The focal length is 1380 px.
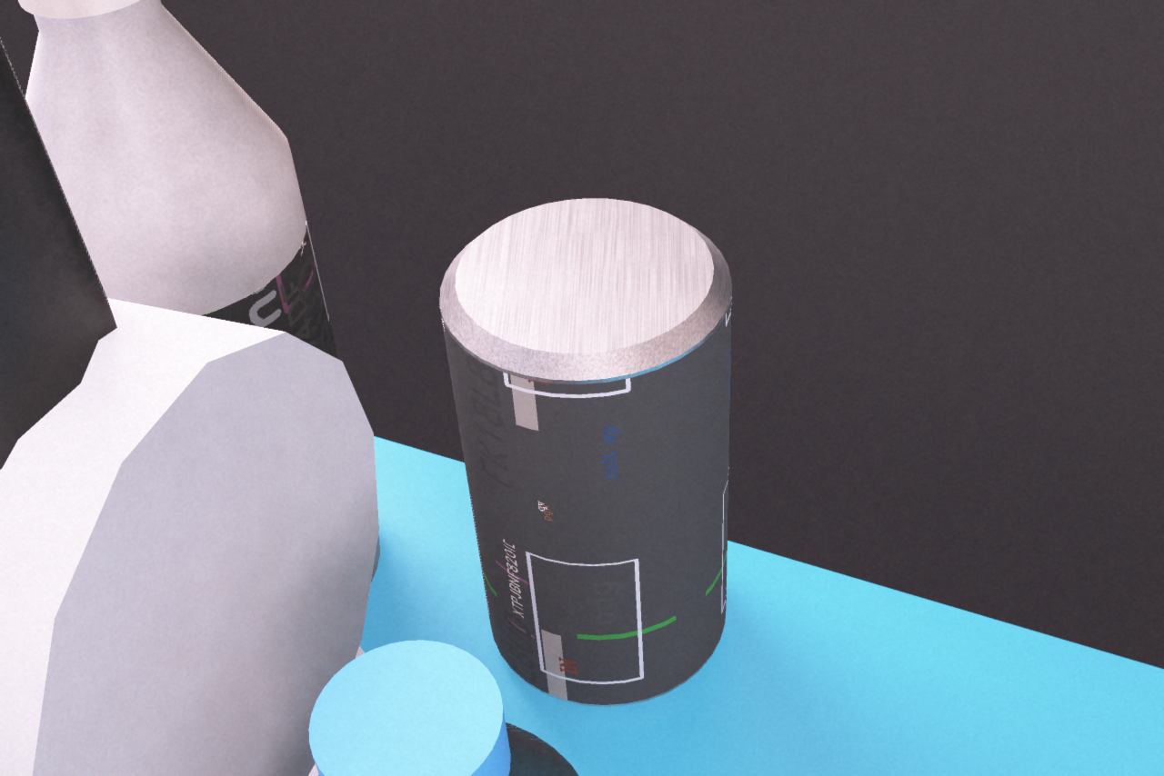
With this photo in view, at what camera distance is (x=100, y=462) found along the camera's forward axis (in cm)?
20.0

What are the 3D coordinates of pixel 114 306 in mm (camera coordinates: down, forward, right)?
(-14, 243, -83)

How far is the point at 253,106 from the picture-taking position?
31.9 centimetres

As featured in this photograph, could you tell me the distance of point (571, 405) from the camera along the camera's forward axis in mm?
291

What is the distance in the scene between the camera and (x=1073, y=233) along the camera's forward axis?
0.69 metres

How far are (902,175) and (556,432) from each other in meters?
0.46

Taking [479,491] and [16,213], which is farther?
[479,491]

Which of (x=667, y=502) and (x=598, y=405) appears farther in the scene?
(x=667, y=502)

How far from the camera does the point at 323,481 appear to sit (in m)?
0.26

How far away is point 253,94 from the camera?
0.87 meters

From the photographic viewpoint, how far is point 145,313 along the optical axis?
241 millimetres

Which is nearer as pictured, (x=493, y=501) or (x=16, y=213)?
(x=16, y=213)

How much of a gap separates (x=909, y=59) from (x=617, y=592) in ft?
1.38

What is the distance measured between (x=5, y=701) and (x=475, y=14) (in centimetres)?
61.7

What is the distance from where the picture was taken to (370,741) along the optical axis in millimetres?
209

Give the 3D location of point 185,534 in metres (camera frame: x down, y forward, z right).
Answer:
(0.023, 0.219, -0.063)

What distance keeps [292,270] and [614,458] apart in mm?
91
